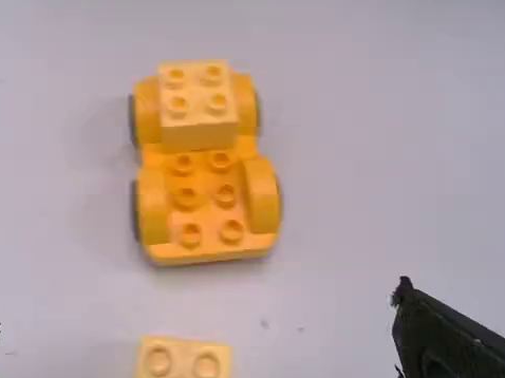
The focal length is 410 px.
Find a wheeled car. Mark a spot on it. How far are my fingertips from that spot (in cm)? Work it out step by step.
Where the fingertips would meet: at (193, 314), depth ≈ 9.5 cm
Wheeled car: at (204, 162), depth ≈ 17.8 cm
Forward = object depth - fingertip depth = 17.8 - 9.5 = 8.3 cm
Right of the fingertips ≈ 0.5 cm
Down from the fingertips ≈ -3.6 cm
Total distance = √(forward² + right² + down²) = √(8.3² + 0.5² + (-3.6)²) = 9.1 cm
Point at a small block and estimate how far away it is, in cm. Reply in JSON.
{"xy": [183, 377], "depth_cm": 13.2}
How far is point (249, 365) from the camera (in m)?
0.157
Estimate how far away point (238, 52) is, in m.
0.246
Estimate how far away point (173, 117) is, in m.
0.171
